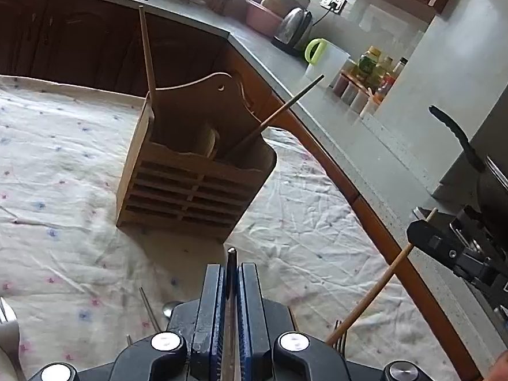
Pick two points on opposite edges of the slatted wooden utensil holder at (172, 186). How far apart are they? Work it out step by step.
True size: about 18.7 cm
Opposite edges: (188, 233), (211, 74)
Size in pixels = sqrt((211 - 188)^2 + (233 - 74)^2) = 161 px
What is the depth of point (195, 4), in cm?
156.8
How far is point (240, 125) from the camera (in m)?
0.415
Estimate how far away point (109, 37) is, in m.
1.211
